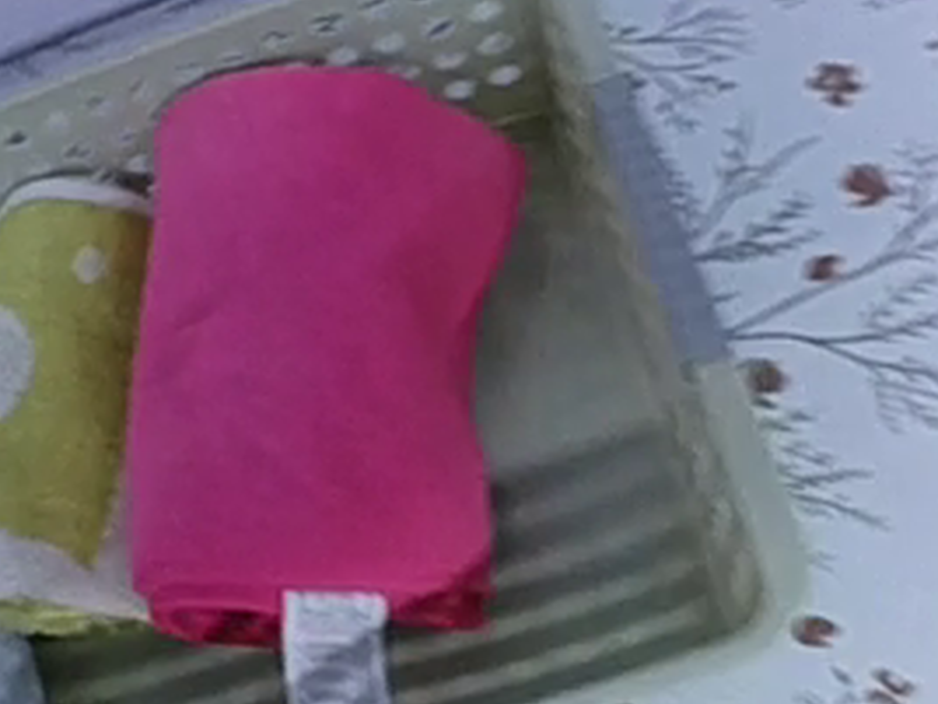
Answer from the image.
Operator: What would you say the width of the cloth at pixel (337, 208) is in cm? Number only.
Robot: 9
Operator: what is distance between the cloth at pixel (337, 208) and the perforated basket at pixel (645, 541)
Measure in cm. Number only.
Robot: 12
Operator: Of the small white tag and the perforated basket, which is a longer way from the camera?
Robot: perforated basket
